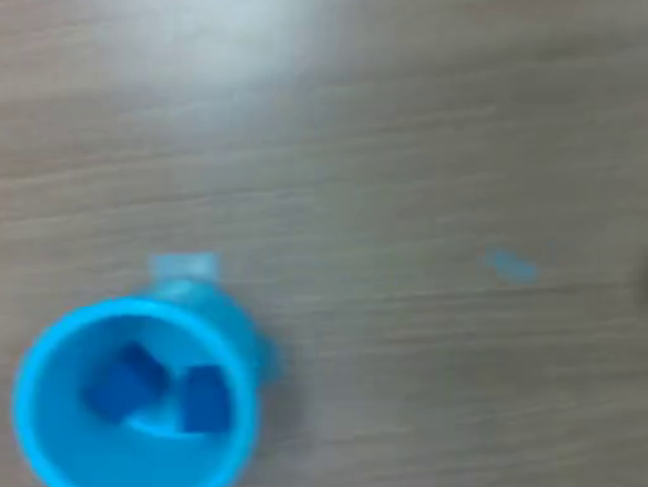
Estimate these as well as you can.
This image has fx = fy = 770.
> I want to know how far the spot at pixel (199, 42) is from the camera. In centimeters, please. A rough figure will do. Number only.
36
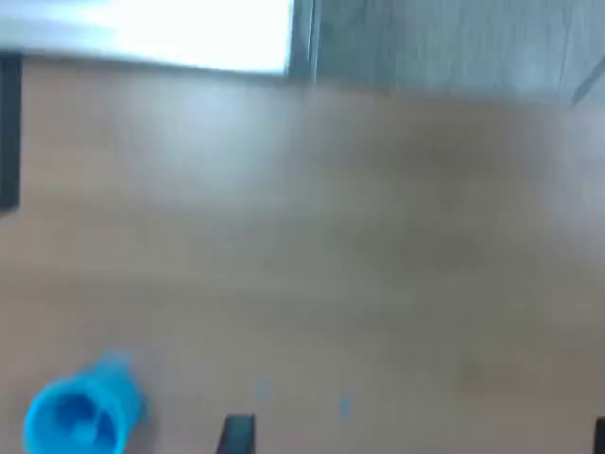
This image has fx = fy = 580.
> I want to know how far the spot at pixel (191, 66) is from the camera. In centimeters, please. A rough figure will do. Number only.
59
